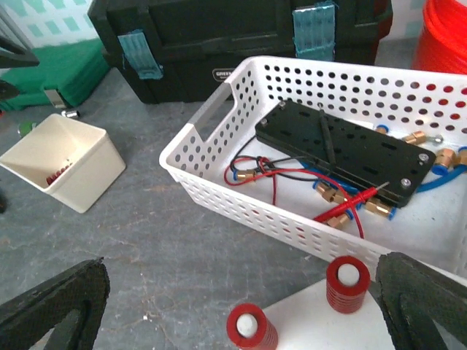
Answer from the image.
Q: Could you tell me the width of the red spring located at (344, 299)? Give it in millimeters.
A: ~28 millimeters
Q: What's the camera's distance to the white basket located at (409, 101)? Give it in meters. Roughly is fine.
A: ~0.31 meters
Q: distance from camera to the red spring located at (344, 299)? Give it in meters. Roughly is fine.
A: ~0.20 meters
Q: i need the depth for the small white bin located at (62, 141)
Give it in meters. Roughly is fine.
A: ~0.46 meters
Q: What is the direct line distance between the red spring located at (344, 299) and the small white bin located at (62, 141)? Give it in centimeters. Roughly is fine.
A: ~46 centimeters
